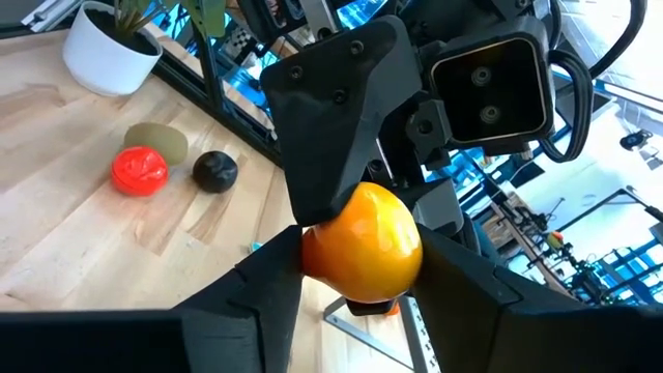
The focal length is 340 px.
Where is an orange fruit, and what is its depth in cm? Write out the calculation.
Location: (359, 248)
Edge pixels: (329, 285), (409, 212)
Span in pixels = √((409 − 329)² + (285 − 212)²) = 108 px
Physical span ≈ 2.7 cm
Distance = focal length × physical span ÷ span in pixels = 340 × 2.7 ÷ 108 = 8.5 cm
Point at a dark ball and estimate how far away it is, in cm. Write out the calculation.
Location: (214, 167)
Edge pixels: (193, 171), (237, 171)
Span in pixels = 237 − 193 = 44 px
Physical span ≈ 5.7 cm
Distance = focal length × physical span ÷ span in pixels = 340 × 5.7 ÷ 44 = 44.0 cm
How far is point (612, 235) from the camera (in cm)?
354.9
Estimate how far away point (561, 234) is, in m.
3.720
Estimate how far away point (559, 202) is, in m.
3.971
